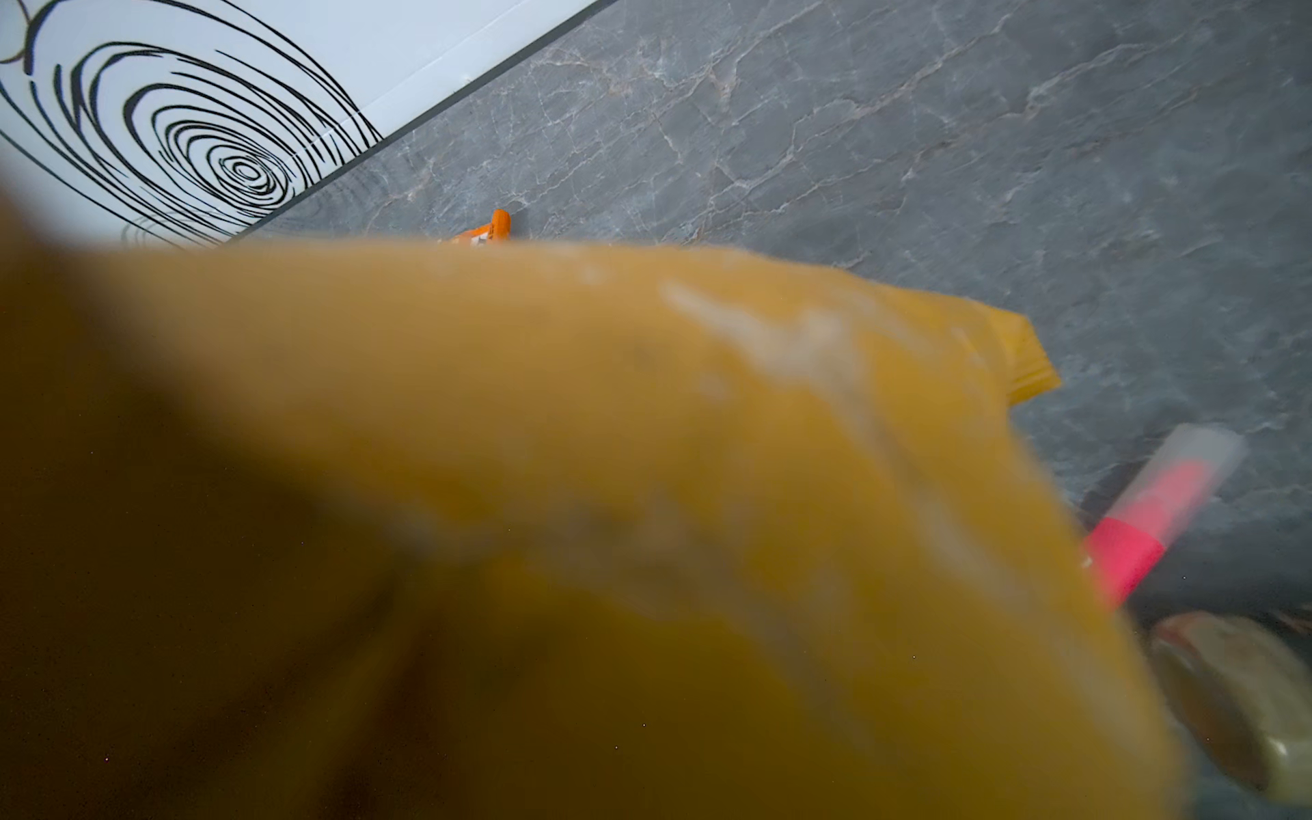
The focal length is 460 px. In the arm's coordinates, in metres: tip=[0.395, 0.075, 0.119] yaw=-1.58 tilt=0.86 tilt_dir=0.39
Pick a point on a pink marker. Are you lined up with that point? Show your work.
Pink marker: pixel (1159, 505)
Spot straight below the gripper: (744, 613)
Offset right in the image ≈ 0.132 m
Offset up in the image ≈ 0.033 m
Image right, in the arm's axes = (cos(yaw), sin(yaw)) = (cos(-1.58), sin(-1.58)) = (-0.009, -1.000)
Image up, in the arm's axes = (-sin(yaw), cos(yaw)) = (1.000, -0.009)
Move = offset right × image right + offset up × image up = 0.132 × (-0.009, -1.000) + 0.033 × (1.000, -0.009) = (0.032, -0.132) m
Target = tip + move = (0.395, 0.075) + (0.032, -0.132) = (0.427, -0.057) m
Distance to move = √(0.032² + (-0.132)²) = 0.136 m
Lined up (within 0.02 m)? 0.136 ≥ 0.02, so no
